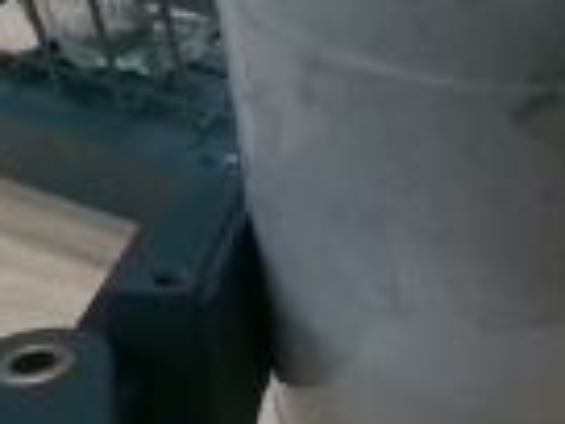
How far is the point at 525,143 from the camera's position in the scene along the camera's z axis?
0.176 ft

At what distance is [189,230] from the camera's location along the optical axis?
8.1 cm

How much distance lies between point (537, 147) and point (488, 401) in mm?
25

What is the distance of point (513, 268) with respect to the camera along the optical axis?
0.199 feet

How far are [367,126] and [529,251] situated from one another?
1.4cm

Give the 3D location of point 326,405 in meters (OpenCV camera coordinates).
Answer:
(0.004, 0.017, 0.080)

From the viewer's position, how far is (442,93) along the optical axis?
53 mm

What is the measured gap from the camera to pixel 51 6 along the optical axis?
0.283 metres

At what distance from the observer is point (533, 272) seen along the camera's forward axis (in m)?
0.061

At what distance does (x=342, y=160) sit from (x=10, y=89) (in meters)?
0.282

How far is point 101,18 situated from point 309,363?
219mm

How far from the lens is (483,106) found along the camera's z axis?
53 mm

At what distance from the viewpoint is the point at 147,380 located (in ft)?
0.245

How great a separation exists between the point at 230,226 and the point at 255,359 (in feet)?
0.041

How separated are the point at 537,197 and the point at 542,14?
0.013m

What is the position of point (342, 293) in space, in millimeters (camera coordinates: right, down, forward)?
(5, 6, 69)

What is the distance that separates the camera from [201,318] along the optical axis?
0.237 ft

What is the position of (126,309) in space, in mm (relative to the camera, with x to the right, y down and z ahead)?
(-12, 7, 73)
